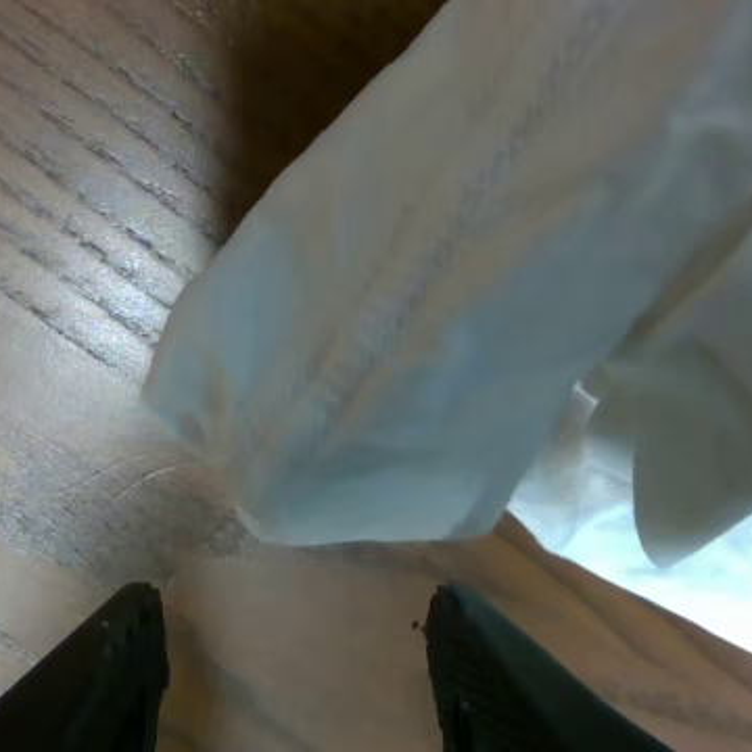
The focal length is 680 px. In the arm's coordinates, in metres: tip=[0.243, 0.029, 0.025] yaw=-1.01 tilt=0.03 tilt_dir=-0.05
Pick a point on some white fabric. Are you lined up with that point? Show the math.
White fabric: pixel (619, 201)
Where the gripper would land: (289, 463)
Gap right in the image: about 0.031 m
Gap up in the image: about 0.059 m
Image right, in the arm's axes = (cos(yaw), sin(yaw)) = (cos(-1.01), sin(-1.01)) = (0.532, -0.847)
Image up, in the arm's axes = (-sin(yaw), cos(yaw)) = (0.847, 0.532)
Move = gap right * image right + gap up * image up = 0.031 * (0.532, -0.847) + 0.059 * (0.847, 0.532) = (0.066, 0.005) m
Goal = tip + move = (0.243, 0.029) + (0.066, 0.005) = (0.309, 0.034) m
Distance to move = sqrt(0.066^2 + 0.005^2) = 0.066 m
Lined up (within 0.02 m)? 0.066 >= 0.02, so no
